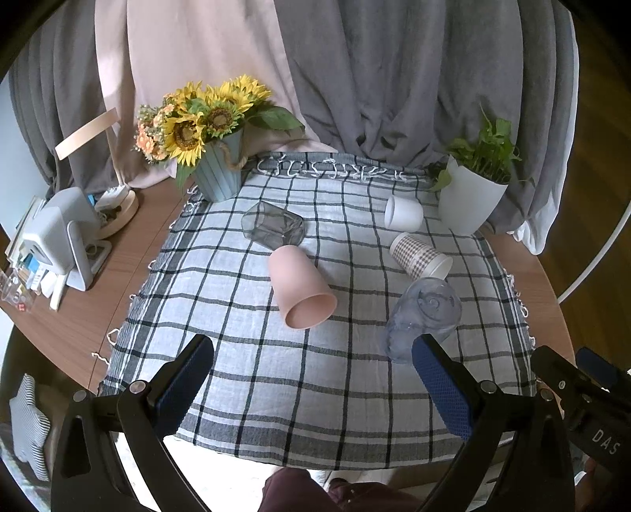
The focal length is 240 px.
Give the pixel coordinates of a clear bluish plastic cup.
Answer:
[424,319]

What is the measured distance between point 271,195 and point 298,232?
0.574 ft

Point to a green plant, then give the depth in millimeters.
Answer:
(471, 197), 387 millimeters

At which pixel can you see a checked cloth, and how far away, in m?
(276,374), 0.289 m

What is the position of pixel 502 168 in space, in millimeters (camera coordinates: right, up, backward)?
(387, 201, -349)

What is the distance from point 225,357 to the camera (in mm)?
300

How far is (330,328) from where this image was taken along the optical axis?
0.332 meters

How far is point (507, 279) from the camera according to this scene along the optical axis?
375 mm

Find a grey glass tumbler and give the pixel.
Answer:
(274, 225)

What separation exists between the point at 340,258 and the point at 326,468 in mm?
323

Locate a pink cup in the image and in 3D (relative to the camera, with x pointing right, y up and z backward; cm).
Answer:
(300, 288), at (-1.5, -2.5, -29.3)

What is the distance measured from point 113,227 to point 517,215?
3.261 feet

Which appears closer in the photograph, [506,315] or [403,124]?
[506,315]

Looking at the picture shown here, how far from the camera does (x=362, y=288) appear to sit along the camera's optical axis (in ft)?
1.233

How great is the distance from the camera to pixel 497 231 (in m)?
0.473

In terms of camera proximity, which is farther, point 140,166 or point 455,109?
point 140,166

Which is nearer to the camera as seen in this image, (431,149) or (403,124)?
(403,124)

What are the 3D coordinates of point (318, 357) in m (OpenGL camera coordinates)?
(0.007, -0.119, -0.305)

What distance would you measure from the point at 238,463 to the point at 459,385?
29.2cm

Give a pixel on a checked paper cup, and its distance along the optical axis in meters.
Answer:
[420, 256], 0.346 meters

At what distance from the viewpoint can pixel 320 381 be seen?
28.5 centimetres

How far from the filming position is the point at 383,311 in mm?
350

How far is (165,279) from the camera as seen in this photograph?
14.77 inches
